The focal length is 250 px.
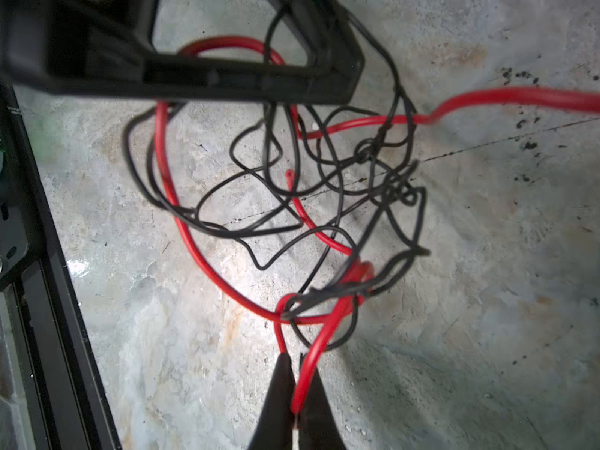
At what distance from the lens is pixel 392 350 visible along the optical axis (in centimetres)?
12.1

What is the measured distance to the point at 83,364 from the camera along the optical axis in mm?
163

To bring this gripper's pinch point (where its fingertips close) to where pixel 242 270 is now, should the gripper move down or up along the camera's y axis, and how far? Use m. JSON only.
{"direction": "up", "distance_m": 0.024}

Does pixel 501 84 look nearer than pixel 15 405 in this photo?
Yes

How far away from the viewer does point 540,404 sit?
0.345ft

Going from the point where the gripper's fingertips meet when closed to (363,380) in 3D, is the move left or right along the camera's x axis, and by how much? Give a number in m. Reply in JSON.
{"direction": "right", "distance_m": 0.033}

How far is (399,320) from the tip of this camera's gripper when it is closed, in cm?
5.8

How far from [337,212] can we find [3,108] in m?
0.32

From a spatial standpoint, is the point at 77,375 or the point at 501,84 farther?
the point at 77,375

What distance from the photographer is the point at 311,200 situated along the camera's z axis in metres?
0.14

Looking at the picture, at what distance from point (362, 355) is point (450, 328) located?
1.63 inches

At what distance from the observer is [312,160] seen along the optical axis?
147mm

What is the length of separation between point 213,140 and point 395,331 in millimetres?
151

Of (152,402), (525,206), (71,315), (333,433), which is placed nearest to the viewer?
(333,433)

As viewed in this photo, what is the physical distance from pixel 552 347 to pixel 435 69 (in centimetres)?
13.4

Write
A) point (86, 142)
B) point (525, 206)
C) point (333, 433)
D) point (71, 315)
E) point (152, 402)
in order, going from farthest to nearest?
point (86, 142), point (71, 315), point (152, 402), point (525, 206), point (333, 433)

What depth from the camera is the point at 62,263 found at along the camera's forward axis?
184mm

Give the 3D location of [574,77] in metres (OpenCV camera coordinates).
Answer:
(0.129, -0.066, 0.121)

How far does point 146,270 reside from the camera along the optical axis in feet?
0.54

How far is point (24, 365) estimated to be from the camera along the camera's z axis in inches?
6.84

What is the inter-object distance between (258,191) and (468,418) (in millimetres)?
143

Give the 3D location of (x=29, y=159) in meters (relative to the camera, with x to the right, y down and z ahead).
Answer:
(-0.234, -0.053, 0.213)

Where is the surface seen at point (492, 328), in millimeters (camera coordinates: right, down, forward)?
(84, 42, 113)

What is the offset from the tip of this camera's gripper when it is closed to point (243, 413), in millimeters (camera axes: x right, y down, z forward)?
(-27, 44, 39)

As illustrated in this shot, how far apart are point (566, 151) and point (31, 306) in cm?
33.8

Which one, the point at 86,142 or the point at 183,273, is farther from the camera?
the point at 86,142

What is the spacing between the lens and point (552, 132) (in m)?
0.12
